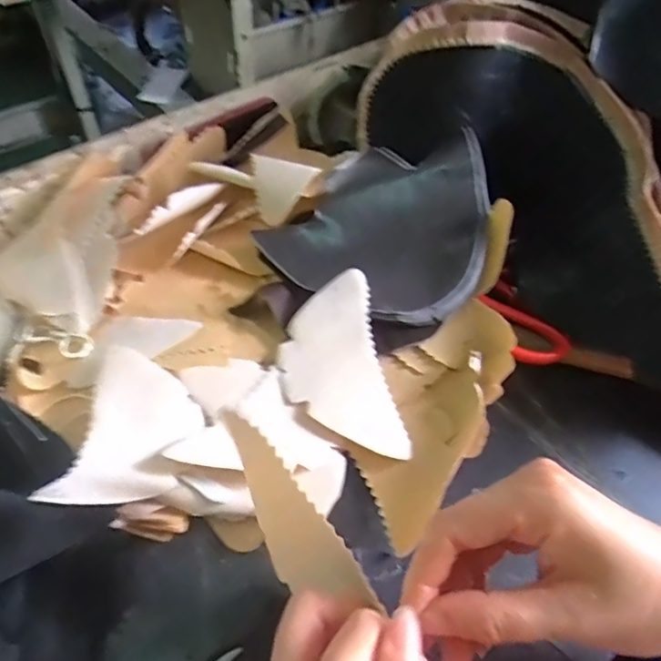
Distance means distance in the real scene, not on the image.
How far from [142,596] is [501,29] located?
47.8 cm

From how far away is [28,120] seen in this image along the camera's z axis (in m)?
1.523

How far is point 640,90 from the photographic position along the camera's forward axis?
42.0cm

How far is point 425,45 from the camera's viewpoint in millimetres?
421

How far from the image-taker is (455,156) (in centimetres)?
46.7

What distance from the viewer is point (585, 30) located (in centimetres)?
42.7

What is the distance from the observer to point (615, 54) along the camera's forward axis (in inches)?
16.62

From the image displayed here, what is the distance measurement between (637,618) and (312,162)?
16.17 inches

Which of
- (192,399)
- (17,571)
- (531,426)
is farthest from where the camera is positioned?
(531,426)

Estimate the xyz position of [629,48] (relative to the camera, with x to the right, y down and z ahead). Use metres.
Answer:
(0.236, -0.222, 0.419)

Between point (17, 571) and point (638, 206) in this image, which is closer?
point (17, 571)

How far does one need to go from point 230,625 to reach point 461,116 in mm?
421

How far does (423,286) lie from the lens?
41.2 centimetres

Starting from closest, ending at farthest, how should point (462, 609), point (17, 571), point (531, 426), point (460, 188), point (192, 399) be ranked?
point (462, 609) < point (17, 571) < point (192, 399) < point (531, 426) < point (460, 188)

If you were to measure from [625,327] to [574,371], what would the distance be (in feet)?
0.192

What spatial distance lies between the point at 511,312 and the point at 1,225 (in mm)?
430

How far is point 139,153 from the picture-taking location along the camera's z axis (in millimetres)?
477

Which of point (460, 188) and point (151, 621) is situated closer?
point (151, 621)

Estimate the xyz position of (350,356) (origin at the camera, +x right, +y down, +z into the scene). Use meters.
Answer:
(0.015, 0.019, 0.390)

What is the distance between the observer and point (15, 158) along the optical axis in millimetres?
1572

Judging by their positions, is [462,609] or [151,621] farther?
[151,621]

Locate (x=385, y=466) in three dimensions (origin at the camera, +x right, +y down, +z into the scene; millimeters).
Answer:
(37, 91, 356)

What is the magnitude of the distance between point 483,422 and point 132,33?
2474mm
